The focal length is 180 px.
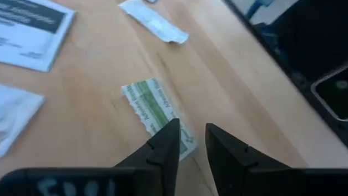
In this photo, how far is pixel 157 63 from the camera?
131 mm

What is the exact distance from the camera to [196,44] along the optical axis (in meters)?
0.160

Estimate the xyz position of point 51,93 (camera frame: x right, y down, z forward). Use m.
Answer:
(-0.063, -0.002, 0.093)

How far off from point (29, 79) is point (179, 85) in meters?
0.086

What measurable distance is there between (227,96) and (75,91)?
107mm

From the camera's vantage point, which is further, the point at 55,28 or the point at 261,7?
the point at 261,7

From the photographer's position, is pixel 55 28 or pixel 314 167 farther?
pixel 314 167

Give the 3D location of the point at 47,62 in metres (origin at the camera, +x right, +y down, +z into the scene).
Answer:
(-0.070, -0.020, 0.099)

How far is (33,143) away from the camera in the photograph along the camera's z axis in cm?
7.9

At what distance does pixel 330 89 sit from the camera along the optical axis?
0.535ft

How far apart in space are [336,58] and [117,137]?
0.572 m

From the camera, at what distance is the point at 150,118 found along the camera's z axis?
10.7cm

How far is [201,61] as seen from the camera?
5.98 inches

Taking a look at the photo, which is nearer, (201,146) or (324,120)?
(201,146)

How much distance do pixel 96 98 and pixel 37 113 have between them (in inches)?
1.08

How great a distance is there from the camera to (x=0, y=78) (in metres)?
0.087

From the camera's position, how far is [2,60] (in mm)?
90
